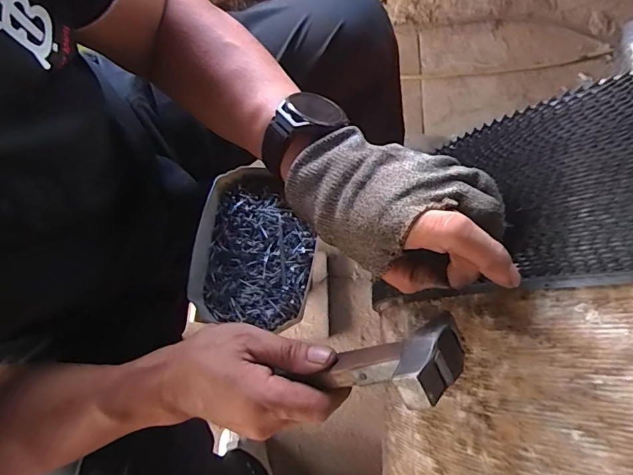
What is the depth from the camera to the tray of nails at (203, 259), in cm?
51.9
